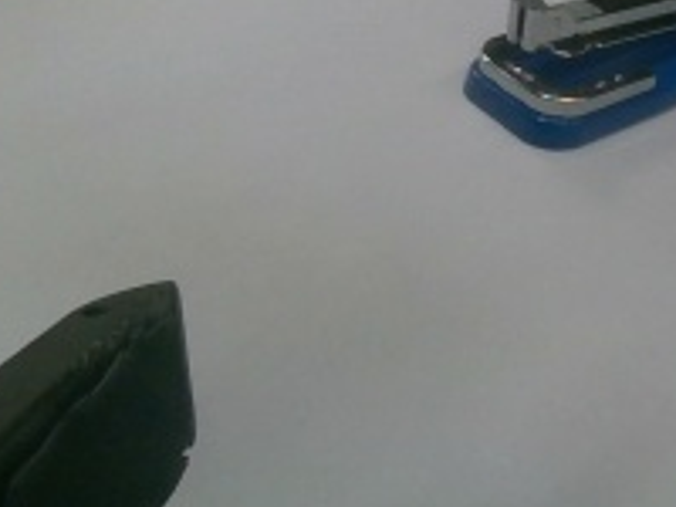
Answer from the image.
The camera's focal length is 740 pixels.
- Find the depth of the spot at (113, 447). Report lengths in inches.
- Approx. 3.1 in
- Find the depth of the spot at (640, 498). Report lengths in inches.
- Approx. 5.9 in
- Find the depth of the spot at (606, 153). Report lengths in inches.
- Approx. 9.4 in
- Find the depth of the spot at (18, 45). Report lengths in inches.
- Approx. 12.5 in
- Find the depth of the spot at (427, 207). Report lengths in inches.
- Approx. 8.9 in
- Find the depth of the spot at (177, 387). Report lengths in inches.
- Approx. 3.5 in
